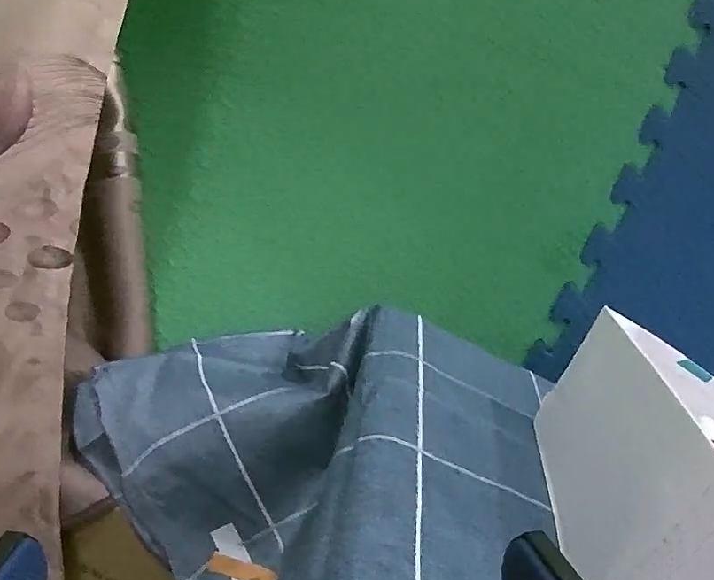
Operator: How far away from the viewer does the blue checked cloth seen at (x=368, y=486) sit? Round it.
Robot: 27 centimetres
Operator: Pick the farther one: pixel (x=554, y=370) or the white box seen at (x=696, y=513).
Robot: pixel (x=554, y=370)
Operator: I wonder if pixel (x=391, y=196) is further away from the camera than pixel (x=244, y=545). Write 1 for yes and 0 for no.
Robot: 1
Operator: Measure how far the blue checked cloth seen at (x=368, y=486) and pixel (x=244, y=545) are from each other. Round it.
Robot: 26 centimetres
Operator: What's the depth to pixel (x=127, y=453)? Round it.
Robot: 46 centimetres
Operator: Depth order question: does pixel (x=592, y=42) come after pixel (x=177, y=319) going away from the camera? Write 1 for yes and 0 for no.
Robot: 0
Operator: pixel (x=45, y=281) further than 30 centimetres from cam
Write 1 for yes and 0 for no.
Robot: 1
